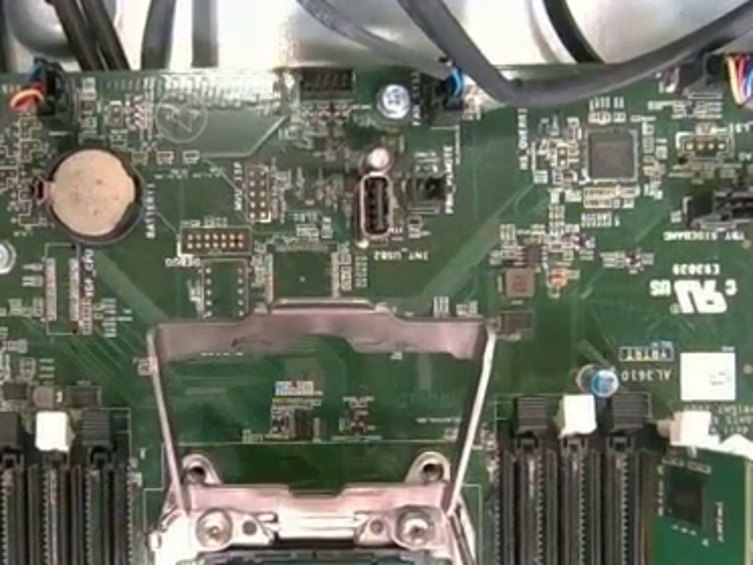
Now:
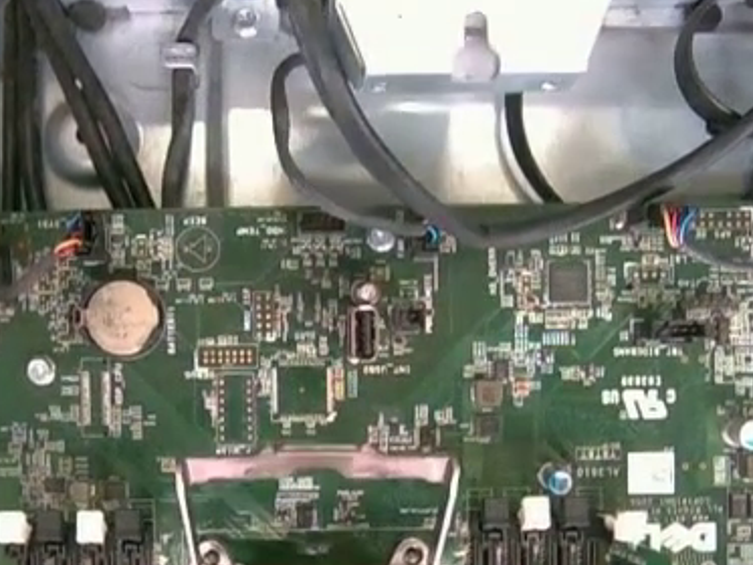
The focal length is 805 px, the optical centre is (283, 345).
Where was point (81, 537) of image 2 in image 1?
[42, 443]
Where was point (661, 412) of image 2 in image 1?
[719, 306]
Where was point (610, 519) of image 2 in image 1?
[665, 423]
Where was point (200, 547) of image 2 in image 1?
[183, 462]
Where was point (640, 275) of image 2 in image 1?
[695, 147]
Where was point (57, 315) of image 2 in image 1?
[18, 194]
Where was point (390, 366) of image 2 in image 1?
[405, 251]
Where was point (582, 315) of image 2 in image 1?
[627, 193]
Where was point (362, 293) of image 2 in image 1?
[372, 159]
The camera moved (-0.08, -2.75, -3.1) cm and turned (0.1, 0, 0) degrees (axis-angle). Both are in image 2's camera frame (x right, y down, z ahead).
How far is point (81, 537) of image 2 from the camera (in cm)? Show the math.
Same point in image 1: (42, 443)
Lens distortion: small
Corrected for the turn = (42, 443) rotated by (-0.1, 0, 0) degrees = (42, 444)
Disparity in y = 444 - 537 = -93 px
Pixels from centre = 444 - 345 = 99 px
Depth = (focal length * move down - pixels from centre * move ahead) / disparity = (805 * (-2.75) - 99 * (-3.1)) / (-93) = (-2213.75 - (-306.9)) / (-93) = -1906.85 / (-93) = 20.5 cm
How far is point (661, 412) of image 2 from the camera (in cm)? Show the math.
Same point in image 1: (719, 306)
Lens distortion: small
Corrected for the turn = (719, 306) rotated by (-0.1, 0, 0) degrees = (719, 307)
Disparity in y = 307 - 412 = -105 px
Pixels from centre = 307 - 345 = -38 px
Depth = (focal length * move down - pixels from centre * move ahead) / disparity = (805 * (-2.75) - (-38) * (-3.1)) / (-105) = (-2213.75 - 117.8) / (-105) = -2331.55 / (-105) = 22.2 cm
